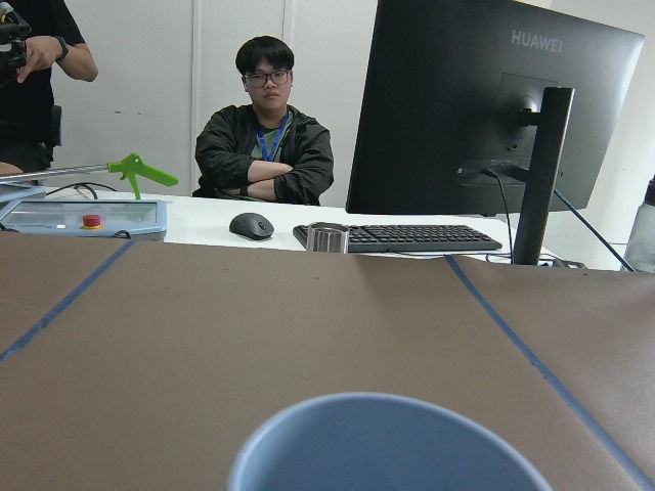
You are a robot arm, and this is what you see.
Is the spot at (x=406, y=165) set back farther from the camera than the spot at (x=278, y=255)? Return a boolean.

True

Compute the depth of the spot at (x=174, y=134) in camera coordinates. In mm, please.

2409

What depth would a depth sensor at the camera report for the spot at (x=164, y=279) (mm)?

480

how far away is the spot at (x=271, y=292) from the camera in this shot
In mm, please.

477

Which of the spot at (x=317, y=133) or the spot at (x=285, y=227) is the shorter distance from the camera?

spot at (x=285, y=227)

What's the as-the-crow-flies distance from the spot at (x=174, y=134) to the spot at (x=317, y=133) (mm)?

1067

